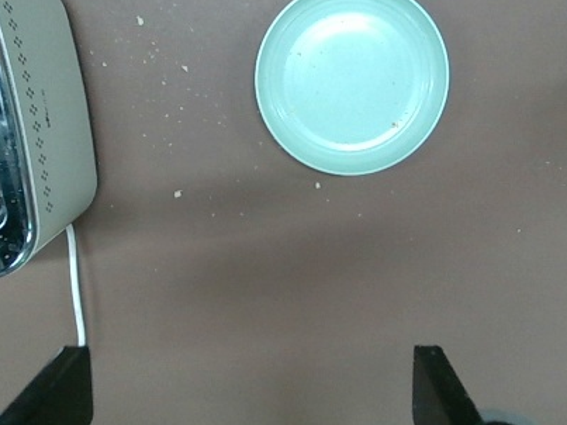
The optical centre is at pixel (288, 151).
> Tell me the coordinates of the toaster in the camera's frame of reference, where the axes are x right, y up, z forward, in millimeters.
(-198, 27, 419)
